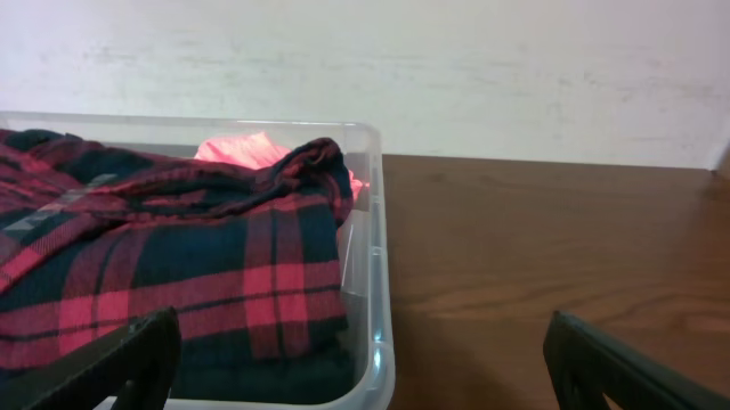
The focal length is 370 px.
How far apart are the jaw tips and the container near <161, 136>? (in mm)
329
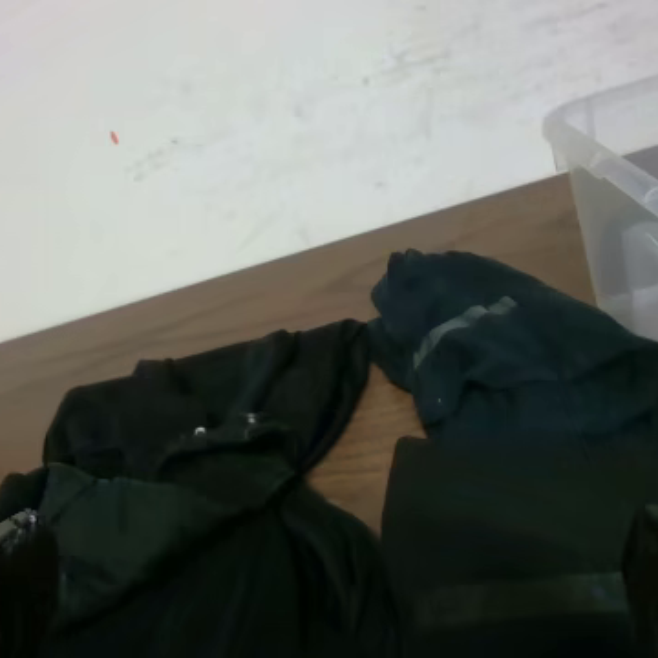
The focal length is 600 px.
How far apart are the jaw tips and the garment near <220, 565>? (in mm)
170
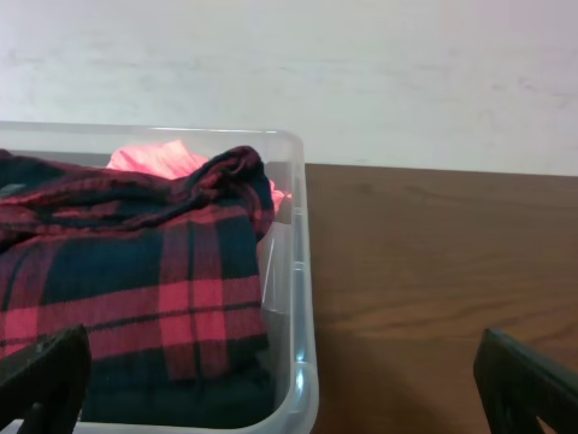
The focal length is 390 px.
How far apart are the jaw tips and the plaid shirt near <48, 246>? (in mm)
155
